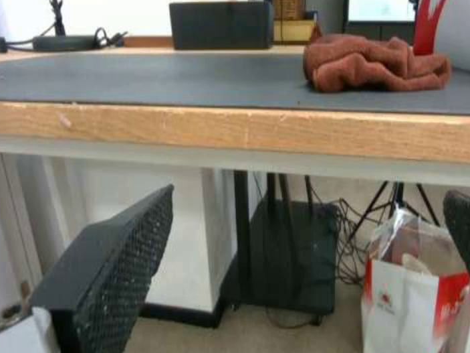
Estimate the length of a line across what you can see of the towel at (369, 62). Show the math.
Real span ≈ 13.1 cm
Edge pixels: (303, 63), (448, 61)
Span in pixels = sqrt((448 - 303)^2 + (63 - 61)^2) = 145 px
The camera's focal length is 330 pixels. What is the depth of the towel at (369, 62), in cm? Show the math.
Distance = focal length * real span / span in pixels = 330 * 13.1 / 145 = 29.8 cm
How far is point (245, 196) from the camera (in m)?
1.165
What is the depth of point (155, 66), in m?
0.482
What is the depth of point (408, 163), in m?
0.238
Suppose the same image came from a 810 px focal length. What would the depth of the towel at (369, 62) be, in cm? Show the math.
Distance = focal length * real span / span in pixels = 810 * 13.1 / 145 = 73.2 cm
